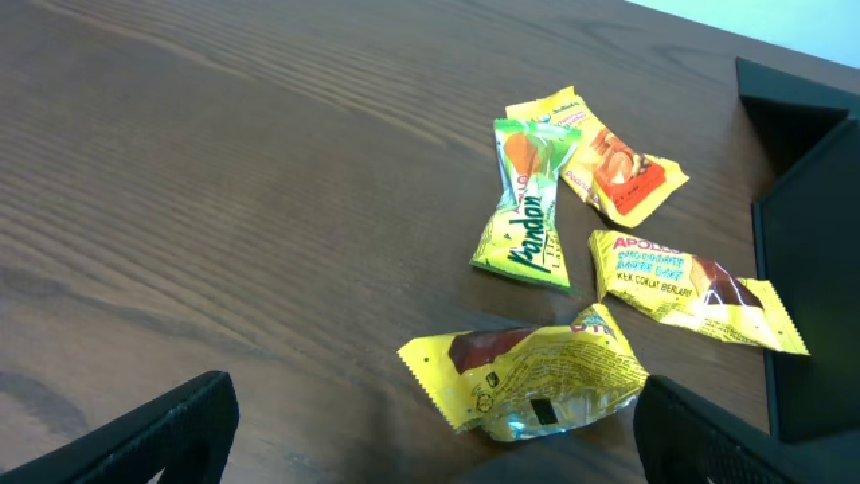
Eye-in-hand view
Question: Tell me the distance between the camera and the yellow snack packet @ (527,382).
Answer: 7.1 inches

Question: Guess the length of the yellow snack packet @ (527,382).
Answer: 3.6 inches

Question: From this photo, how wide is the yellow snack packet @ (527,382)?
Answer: 1.8 inches

